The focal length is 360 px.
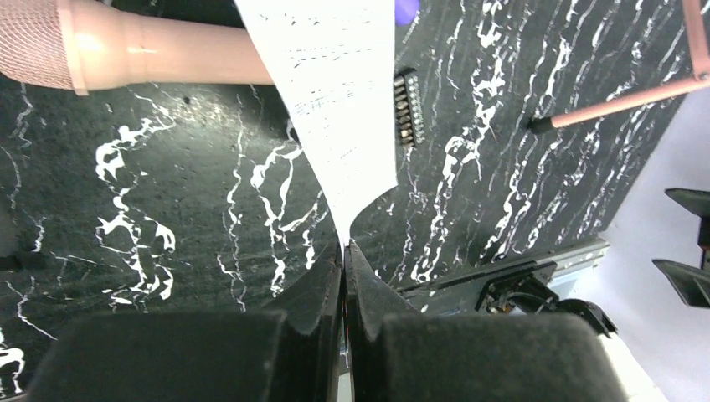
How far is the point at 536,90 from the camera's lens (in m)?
0.421

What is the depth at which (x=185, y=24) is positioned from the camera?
0.200 meters

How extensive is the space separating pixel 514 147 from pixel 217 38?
1.252ft

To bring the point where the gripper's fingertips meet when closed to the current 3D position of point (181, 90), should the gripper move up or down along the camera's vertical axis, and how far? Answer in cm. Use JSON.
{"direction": "up", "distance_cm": 9.5}

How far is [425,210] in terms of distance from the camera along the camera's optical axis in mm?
436

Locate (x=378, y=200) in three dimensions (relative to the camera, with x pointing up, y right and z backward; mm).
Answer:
(4, 32, -388)

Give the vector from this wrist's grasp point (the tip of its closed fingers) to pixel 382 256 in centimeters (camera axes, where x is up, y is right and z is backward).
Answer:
(-4.5, 4.3, -29.0)

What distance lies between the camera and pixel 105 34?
17.6 cm

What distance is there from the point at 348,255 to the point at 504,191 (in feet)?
1.406

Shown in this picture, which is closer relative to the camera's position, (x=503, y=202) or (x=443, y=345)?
(x=443, y=345)

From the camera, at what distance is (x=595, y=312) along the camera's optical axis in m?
0.570

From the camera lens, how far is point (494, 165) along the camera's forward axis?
1.491 ft

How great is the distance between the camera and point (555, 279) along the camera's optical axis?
0.751 m

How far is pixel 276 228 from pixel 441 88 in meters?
0.209

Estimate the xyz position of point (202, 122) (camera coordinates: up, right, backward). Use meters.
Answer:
(0.060, -0.106, -0.262)

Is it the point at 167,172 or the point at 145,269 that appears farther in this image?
the point at 145,269

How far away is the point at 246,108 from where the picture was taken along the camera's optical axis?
0.893 feet

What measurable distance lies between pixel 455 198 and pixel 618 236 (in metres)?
0.555

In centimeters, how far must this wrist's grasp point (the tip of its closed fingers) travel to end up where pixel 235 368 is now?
11.9

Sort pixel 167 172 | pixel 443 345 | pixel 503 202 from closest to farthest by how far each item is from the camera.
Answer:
pixel 443 345 < pixel 167 172 < pixel 503 202

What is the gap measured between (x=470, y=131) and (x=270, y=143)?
0.228 metres

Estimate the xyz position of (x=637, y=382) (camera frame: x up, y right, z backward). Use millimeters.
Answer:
(-249, 405, -500)

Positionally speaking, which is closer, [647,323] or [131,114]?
[131,114]

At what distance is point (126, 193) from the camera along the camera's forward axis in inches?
10.28

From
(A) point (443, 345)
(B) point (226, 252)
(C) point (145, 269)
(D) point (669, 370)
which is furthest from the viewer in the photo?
(D) point (669, 370)

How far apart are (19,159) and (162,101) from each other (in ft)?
0.298

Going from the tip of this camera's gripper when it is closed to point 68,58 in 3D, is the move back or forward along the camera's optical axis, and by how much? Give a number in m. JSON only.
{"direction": "forward", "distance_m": 0.023}
